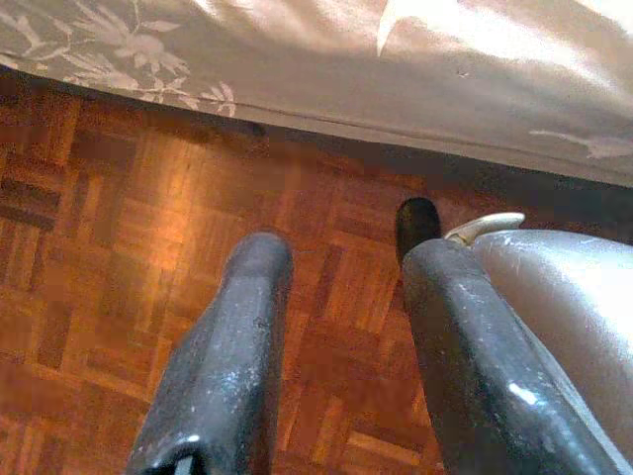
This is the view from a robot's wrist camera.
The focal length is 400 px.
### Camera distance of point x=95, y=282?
It's about 29.5 inches away.

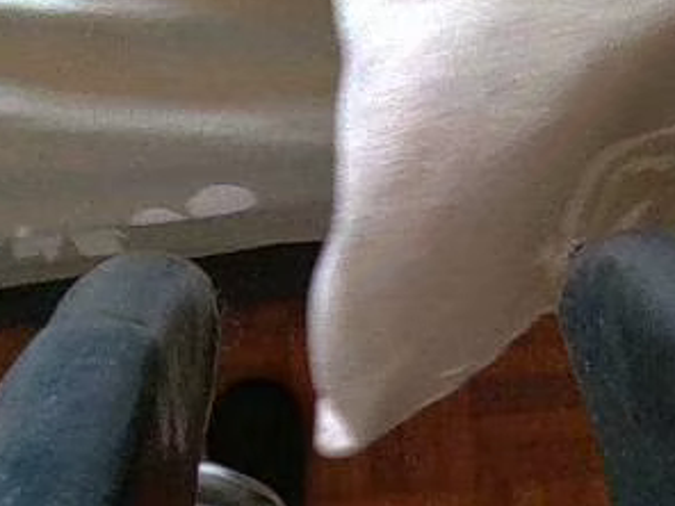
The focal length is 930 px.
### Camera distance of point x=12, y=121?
It's about 9.0 inches away.

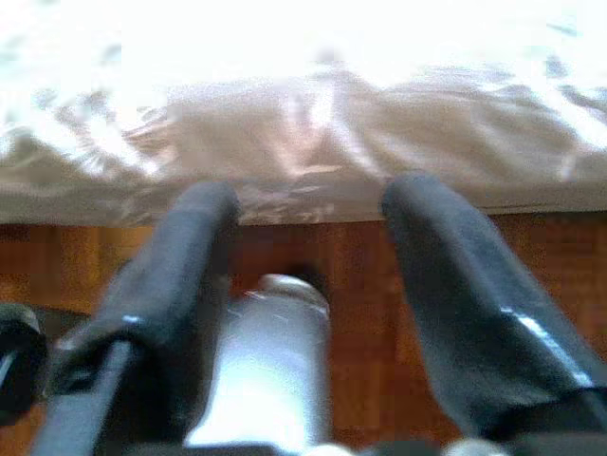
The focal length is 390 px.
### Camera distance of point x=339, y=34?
It's about 9.2 inches away.

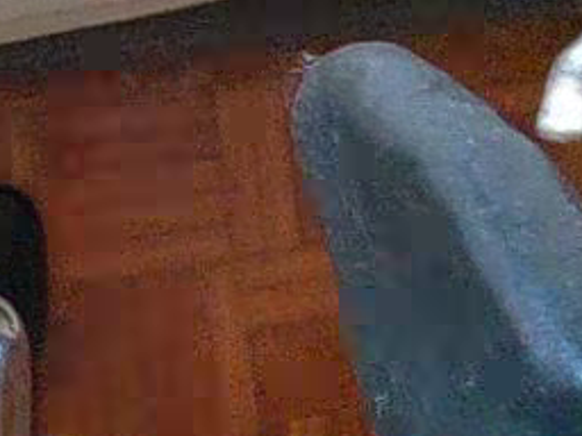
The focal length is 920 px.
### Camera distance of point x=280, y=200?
It's about 27.0 inches away.

